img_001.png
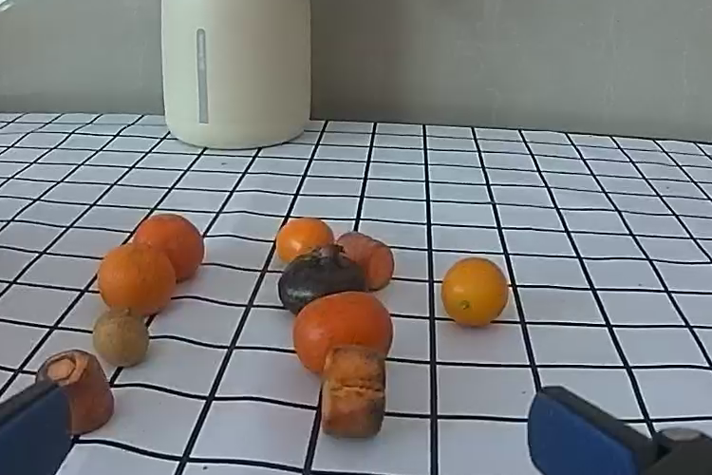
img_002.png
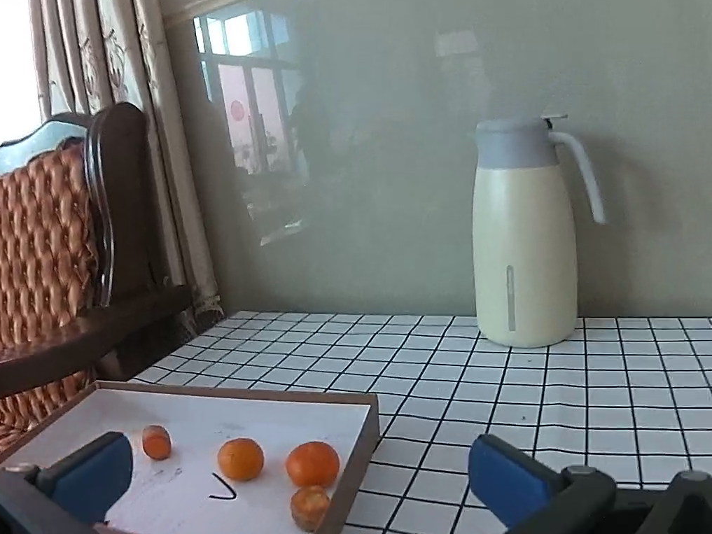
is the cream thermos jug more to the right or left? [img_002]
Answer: Right
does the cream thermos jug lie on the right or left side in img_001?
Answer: Left
